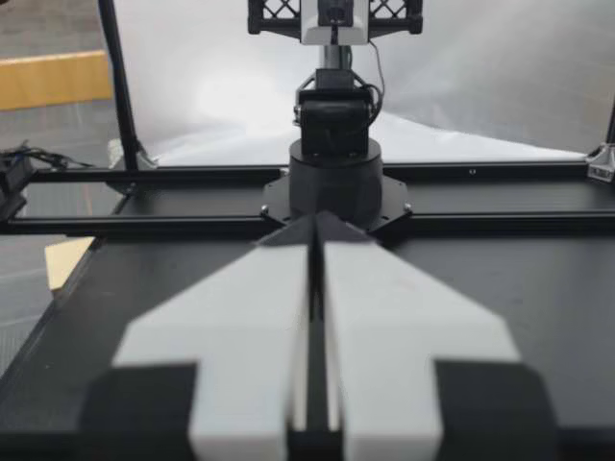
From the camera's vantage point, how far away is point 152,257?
722 millimetres

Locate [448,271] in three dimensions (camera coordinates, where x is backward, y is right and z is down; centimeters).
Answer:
(-67.4, 15.8, 3.5)

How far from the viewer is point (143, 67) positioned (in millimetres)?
1007

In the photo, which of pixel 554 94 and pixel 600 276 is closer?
pixel 600 276

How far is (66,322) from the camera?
61.3cm

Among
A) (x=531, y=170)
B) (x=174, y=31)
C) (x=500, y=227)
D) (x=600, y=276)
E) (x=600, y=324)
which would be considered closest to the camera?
(x=600, y=324)

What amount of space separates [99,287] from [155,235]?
0.122 metres

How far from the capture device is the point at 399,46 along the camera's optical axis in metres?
1.085

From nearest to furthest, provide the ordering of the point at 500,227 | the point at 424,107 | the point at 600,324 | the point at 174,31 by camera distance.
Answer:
the point at 600,324
the point at 500,227
the point at 174,31
the point at 424,107

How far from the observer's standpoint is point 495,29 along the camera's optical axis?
3.372 feet

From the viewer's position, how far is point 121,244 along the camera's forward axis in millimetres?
753

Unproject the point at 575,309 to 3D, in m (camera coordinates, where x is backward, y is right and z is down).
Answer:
(-0.604, 0.267, 0.070)

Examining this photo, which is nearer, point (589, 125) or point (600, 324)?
point (600, 324)

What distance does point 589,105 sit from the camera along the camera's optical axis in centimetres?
103.3

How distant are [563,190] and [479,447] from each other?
2.862 feet

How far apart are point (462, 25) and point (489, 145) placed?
8.22 inches

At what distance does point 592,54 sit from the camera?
998 millimetres

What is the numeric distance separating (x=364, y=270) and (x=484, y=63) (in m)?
1.068

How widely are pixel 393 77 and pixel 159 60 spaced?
16.38 inches

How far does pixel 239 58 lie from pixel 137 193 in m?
0.304

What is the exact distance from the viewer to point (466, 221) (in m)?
0.745

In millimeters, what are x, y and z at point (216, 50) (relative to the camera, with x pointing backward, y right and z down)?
(-1019, -147, -315)

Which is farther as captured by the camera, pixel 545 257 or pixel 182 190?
pixel 182 190
